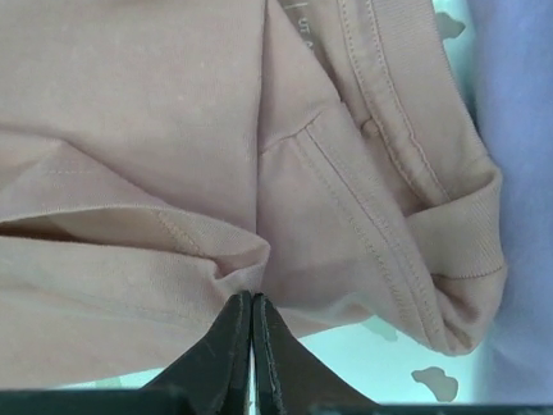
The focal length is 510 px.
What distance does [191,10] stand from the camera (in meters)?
0.161

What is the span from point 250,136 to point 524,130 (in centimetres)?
7.9

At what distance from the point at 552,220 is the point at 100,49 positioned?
150mm

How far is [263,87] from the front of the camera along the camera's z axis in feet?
0.534

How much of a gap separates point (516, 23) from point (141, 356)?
17.6cm

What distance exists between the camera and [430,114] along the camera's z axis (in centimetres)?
16.1

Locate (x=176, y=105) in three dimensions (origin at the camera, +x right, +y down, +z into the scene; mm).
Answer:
(-33, -33, 167)

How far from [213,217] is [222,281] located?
24 mm

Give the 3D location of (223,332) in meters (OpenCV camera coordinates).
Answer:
(-0.012, 0.027, 0.109)

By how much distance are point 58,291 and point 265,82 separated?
105 millimetres

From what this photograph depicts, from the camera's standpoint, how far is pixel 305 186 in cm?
15.8

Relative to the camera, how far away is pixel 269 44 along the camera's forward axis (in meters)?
0.161

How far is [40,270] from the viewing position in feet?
0.575

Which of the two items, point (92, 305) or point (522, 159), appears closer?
point (522, 159)

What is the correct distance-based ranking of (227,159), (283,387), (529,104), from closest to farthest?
1. (283,387)
2. (529,104)
3. (227,159)

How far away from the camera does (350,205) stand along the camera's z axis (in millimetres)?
154

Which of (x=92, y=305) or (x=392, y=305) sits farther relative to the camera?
(x=92, y=305)

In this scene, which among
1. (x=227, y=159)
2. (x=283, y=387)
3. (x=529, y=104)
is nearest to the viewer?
(x=283, y=387)

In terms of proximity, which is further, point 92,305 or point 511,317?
point 92,305

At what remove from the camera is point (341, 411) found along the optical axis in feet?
0.107

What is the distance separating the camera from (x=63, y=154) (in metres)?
0.172

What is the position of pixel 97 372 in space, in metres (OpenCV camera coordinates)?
(-0.076, 0.070, 0.206)
